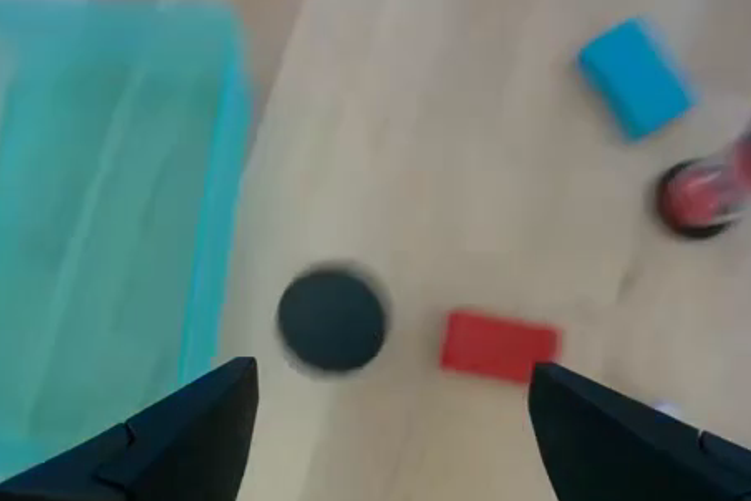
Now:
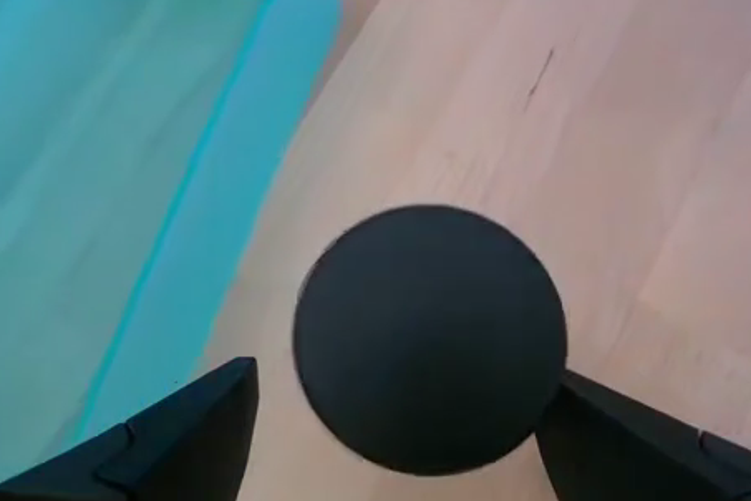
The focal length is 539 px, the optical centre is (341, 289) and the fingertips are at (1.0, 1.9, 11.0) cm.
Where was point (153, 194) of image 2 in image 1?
[163, 234]
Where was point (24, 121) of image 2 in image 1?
[60, 199]
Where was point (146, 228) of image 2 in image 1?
[164, 258]
